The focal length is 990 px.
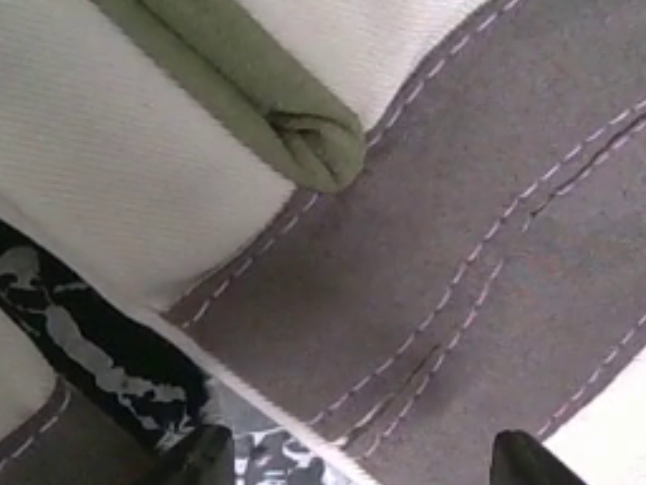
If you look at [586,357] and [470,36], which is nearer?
[470,36]

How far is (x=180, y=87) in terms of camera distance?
12.2 centimetres

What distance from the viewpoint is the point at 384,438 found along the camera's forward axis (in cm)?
15.8

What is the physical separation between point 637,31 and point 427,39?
3.3 centimetres

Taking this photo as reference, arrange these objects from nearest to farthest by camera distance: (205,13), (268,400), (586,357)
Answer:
(205,13) < (268,400) < (586,357)

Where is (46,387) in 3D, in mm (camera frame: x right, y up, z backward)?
(-36, -19, -130)

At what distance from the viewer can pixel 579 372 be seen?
171 mm

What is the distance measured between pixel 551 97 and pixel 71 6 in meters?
0.07

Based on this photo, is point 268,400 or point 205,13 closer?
point 205,13

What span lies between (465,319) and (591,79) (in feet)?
0.13

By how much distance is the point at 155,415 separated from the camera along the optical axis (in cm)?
15.1

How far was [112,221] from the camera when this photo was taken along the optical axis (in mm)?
124

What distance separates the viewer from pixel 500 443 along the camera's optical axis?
13.5cm

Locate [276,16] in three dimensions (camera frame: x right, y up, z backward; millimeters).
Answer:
(-5, 27, -122)

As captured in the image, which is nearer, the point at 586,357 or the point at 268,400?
the point at 268,400

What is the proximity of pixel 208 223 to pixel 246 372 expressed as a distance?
0.02 metres

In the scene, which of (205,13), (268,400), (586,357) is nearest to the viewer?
(205,13)

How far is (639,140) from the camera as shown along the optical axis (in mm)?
153

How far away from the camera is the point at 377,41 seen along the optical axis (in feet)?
0.41

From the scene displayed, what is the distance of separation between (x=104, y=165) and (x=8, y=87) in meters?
0.01

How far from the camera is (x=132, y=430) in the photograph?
0.492 ft

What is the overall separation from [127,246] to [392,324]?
4.3cm

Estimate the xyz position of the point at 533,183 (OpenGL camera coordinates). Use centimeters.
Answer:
(3.2, 0.9, -15.1)
